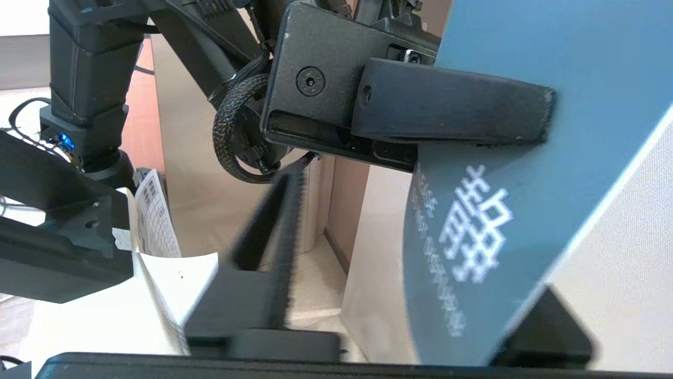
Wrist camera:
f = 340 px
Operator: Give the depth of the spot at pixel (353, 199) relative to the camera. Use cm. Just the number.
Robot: 104.5
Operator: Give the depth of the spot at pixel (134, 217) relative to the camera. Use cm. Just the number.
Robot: 29.1
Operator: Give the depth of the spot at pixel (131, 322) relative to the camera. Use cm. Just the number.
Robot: 23.5
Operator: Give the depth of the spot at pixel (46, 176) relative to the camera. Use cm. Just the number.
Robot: 24.0
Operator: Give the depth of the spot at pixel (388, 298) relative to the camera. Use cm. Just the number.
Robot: 75.6
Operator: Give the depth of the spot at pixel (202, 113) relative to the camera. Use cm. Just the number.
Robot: 76.0
